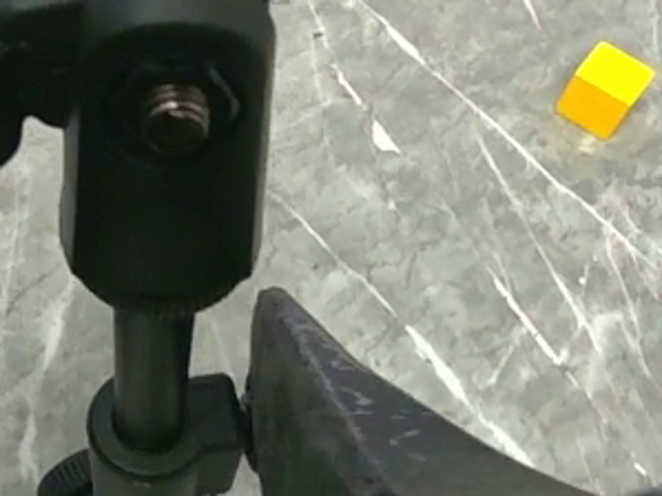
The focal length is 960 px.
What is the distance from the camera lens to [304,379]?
0.105 meters

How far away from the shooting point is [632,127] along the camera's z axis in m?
0.432

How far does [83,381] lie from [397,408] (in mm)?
239

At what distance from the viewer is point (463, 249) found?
38.0 cm

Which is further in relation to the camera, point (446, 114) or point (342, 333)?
point (446, 114)

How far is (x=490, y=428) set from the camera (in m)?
0.341

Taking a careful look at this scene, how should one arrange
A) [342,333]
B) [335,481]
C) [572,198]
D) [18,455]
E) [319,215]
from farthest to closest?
[572,198]
[319,215]
[342,333]
[18,455]
[335,481]

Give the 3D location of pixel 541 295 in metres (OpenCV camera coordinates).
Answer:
(0.076, 0.017, 0.375)

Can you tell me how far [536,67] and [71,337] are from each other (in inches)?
9.47

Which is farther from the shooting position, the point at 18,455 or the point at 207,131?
the point at 18,455

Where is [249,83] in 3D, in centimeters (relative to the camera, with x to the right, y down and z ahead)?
(-0.8, -1.6, 9.2)

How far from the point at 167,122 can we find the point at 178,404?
2.59 inches

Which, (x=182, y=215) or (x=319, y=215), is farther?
(x=319, y=215)

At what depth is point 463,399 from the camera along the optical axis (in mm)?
345

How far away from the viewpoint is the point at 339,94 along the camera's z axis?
0.411m

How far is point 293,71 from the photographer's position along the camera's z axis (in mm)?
414

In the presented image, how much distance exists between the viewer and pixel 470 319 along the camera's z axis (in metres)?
0.363

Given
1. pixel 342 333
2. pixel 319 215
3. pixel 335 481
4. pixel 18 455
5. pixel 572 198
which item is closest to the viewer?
pixel 335 481

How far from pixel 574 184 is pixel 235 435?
0.911 feet

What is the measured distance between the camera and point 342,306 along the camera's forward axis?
0.356 metres

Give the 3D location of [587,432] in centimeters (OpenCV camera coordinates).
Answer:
(8.5, 6.2, 34.8)

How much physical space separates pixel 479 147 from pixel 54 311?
0.188 metres

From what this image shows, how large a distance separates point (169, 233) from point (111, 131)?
0.013 meters
